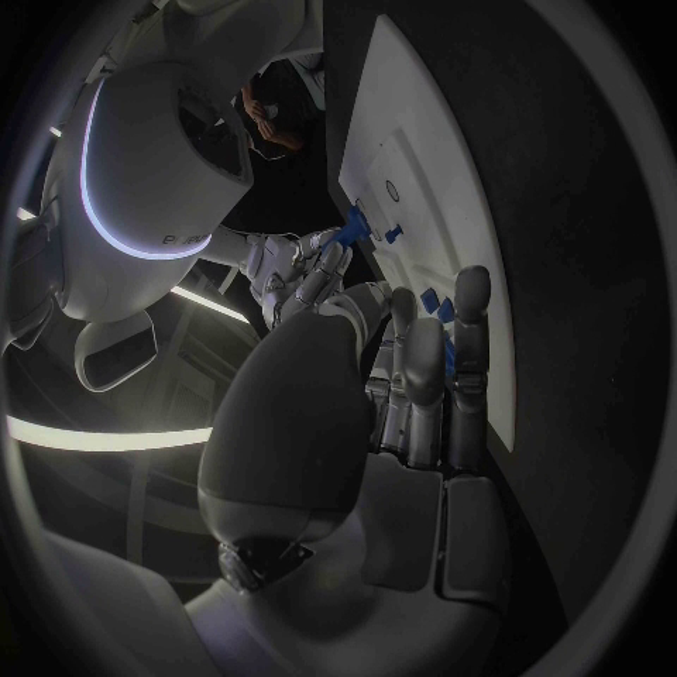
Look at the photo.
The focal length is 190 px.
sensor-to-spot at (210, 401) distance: 227.9 cm
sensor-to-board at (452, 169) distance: 8.6 cm
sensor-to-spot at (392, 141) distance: 10.6 cm
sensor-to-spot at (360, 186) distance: 25.9 cm
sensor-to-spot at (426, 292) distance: 20.6 cm
